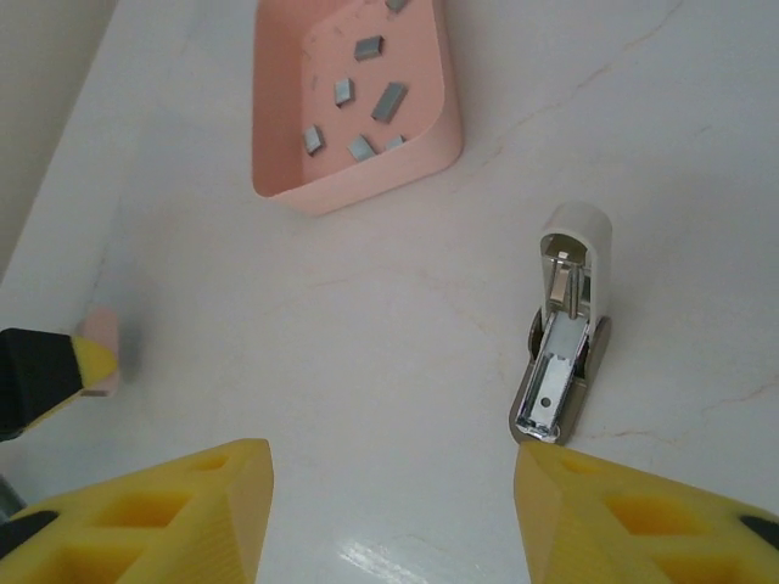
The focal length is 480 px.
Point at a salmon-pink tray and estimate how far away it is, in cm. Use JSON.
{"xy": [366, 185], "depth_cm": 27.8}
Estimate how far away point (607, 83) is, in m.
0.241
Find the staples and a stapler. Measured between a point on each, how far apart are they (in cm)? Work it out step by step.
Staples: at (390, 101), depth: about 30.2 cm
Stapler: at (564, 347), depth: about 19.9 cm
Gap in the image plane: about 16.1 cm
Depth gap = 30.2 - 19.9 = 10.3 cm
Straight-line distance = sqrt(gap in the image plane^2 + depth gap^2) = sqrt(16.1^2 + 10.3^2) = 19.1 cm
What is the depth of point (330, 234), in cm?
30.9
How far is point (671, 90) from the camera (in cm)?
22.4
